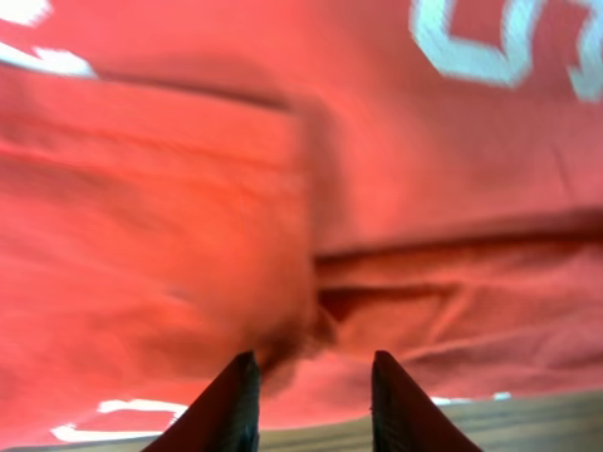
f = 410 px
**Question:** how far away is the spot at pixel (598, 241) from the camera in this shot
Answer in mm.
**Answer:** 129 millimetres, roughly.

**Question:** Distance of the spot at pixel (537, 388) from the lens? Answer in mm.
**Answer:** 162 millimetres.

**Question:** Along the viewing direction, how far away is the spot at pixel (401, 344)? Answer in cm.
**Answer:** 12.4 centimetres.

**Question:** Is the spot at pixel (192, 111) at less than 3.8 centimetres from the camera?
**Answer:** No

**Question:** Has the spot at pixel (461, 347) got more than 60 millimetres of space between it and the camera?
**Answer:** Yes

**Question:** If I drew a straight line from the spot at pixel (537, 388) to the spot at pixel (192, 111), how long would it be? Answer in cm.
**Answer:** I'd say 16.8 centimetres.

